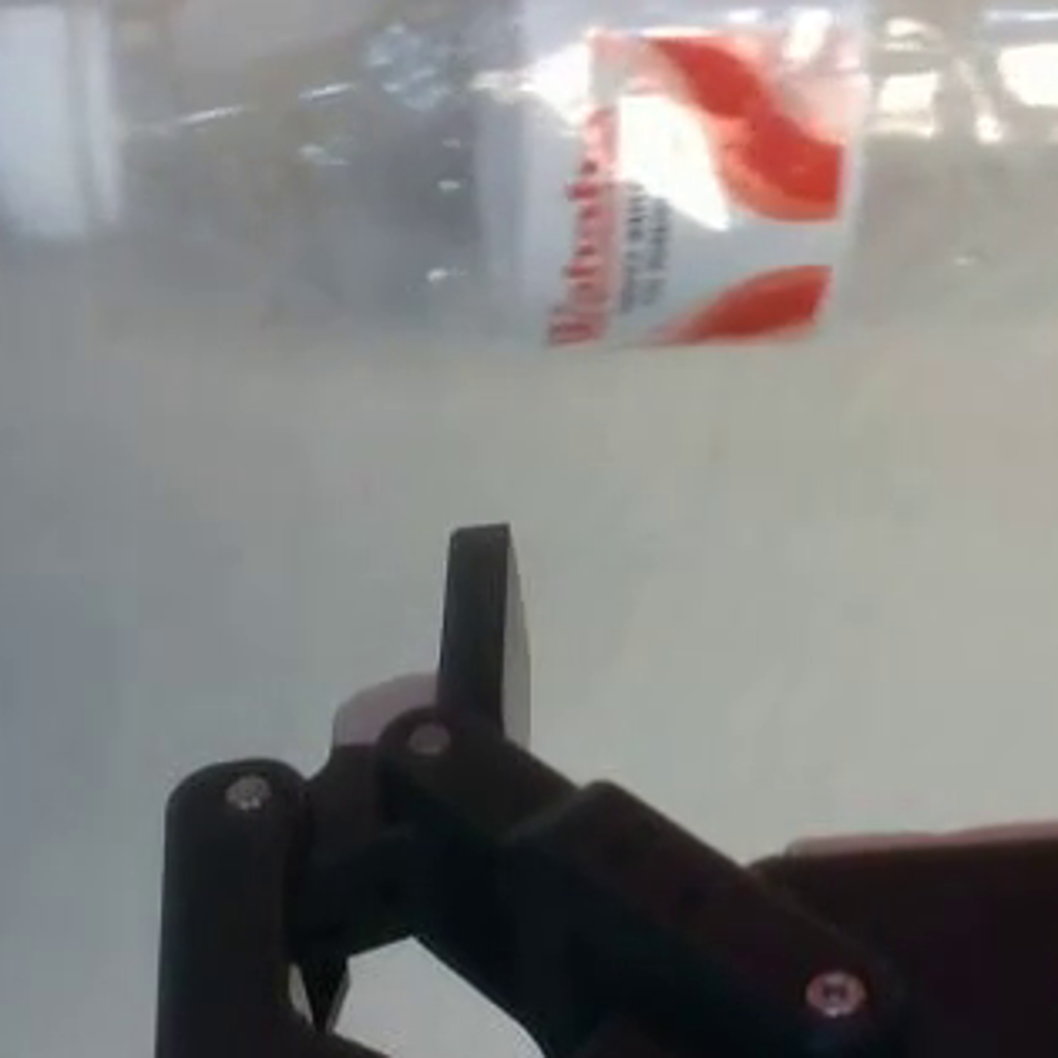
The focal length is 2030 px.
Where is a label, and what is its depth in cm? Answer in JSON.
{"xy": [693, 149], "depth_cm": 28.3}
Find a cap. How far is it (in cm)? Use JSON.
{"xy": [41, 58], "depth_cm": 28.3}
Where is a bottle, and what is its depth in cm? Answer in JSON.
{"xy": [542, 166], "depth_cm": 28.0}
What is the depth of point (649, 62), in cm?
27.7
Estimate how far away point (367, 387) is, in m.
0.37
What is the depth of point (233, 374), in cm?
36.4
